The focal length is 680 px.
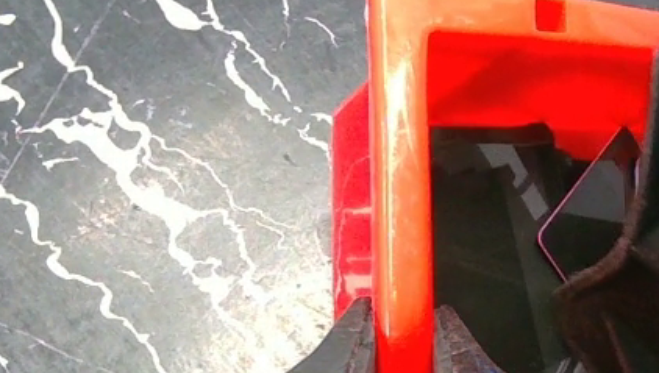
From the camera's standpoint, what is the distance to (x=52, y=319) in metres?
0.235

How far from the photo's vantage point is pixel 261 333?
232 mm

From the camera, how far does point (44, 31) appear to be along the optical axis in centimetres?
27.1

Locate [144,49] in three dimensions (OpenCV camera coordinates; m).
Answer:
(-0.068, -0.051, 0.268)

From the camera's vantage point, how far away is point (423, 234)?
0.117m

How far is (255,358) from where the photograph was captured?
0.230 m

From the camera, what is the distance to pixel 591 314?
0.499ft

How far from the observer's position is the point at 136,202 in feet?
0.815

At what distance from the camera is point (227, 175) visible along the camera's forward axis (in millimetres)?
251

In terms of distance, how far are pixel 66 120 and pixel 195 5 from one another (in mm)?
65

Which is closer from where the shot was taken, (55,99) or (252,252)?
(252,252)

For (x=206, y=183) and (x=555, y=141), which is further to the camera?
(x=206, y=183)

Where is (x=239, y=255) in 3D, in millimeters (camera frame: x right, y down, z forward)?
(-31, 24, 241)

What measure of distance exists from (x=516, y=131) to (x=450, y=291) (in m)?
0.047

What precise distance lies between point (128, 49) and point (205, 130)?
44 mm

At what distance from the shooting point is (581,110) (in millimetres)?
162

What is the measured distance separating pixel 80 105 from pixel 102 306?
75mm

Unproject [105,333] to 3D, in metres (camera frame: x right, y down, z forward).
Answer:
(-0.074, 0.050, 0.234)

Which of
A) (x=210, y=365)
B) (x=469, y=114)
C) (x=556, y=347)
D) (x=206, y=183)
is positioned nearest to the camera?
(x=469, y=114)

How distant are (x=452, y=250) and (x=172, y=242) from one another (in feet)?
0.345

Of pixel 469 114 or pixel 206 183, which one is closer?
pixel 469 114

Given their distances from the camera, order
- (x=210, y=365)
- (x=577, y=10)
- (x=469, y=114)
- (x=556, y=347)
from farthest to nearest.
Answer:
1. (x=210, y=365)
2. (x=556, y=347)
3. (x=469, y=114)
4. (x=577, y=10)

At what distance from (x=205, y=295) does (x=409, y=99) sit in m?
0.141
